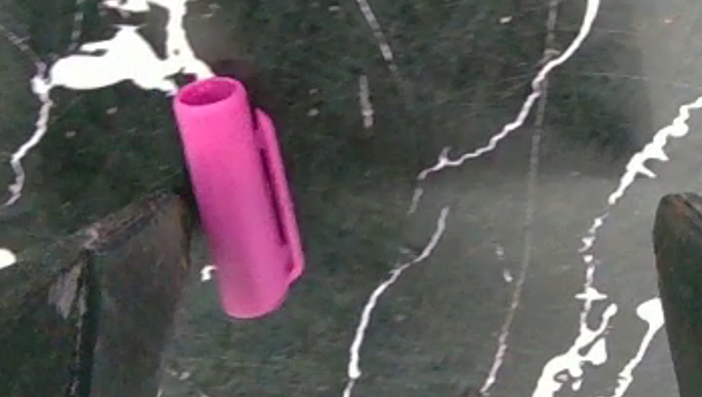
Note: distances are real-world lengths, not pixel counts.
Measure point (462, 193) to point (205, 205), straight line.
44mm.
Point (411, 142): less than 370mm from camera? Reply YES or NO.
YES.
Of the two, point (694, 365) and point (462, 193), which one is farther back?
Point (462, 193).
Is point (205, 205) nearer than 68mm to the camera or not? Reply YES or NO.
NO.
